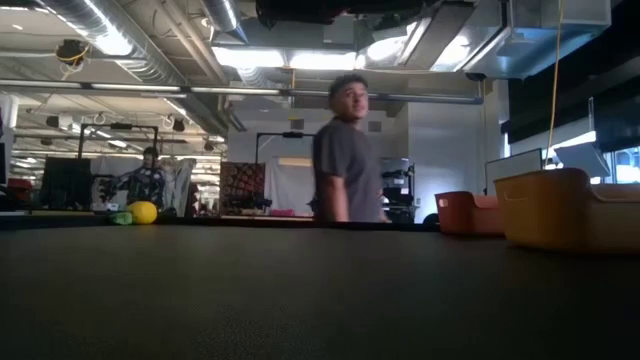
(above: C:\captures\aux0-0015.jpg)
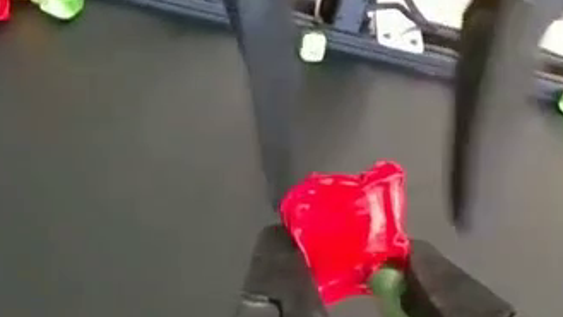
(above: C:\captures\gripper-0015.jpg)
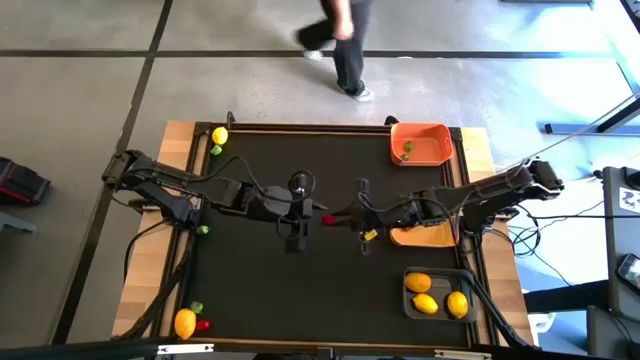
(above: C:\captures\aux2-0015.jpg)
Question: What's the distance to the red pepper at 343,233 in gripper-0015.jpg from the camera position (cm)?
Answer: 11.0

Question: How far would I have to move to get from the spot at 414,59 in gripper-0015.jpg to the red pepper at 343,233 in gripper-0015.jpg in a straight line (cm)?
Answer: 50.7

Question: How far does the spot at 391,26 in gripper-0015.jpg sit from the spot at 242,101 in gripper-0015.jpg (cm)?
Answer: 20.0

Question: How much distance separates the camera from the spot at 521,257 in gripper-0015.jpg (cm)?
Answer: 43.7

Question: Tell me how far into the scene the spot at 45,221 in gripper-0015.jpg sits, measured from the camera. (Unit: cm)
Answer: 38.2

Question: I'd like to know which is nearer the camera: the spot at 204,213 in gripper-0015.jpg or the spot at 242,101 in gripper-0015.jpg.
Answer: spot at 204,213 in gripper-0015.jpg

